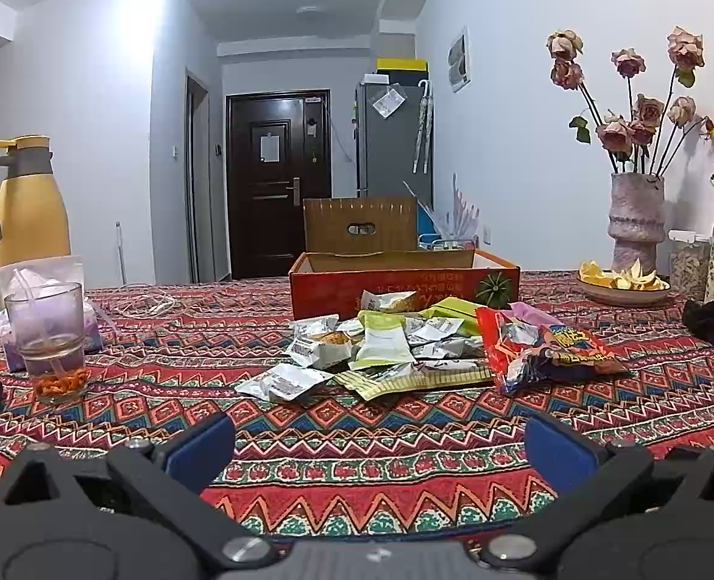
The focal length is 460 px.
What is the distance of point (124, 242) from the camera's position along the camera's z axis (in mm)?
2791

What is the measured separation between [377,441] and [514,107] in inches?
70.81

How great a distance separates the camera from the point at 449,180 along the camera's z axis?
286.2 centimetres

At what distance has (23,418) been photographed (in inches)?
12.75

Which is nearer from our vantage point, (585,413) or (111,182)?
(585,413)

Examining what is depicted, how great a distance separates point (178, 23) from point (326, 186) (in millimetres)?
2472

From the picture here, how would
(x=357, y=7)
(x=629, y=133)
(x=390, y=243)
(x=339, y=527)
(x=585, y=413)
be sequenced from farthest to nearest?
(x=357, y=7) > (x=390, y=243) > (x=629, y=133) > (x=585, y=413) > (x=339, y=527)

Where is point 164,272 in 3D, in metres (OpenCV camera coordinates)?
(-1.378, -0.130, 3.049)

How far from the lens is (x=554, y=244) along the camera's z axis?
1503mm

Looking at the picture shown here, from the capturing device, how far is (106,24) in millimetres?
2462

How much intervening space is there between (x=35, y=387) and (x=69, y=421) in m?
0.073

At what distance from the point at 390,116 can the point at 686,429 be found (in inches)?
128.01

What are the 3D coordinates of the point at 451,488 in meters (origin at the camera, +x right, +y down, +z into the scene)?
(0.055, 0.118, 0.248)

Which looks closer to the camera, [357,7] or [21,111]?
[21,111]

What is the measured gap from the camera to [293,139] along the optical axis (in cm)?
483.9

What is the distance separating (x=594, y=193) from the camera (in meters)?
1.206

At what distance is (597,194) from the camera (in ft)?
3.903

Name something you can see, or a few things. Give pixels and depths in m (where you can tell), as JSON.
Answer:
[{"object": "red cardboard box", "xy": [406, 280], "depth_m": 0.619}, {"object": "small silver packets", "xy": [284, 384], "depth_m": 0.382}, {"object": "glass", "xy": [46, 338]}]
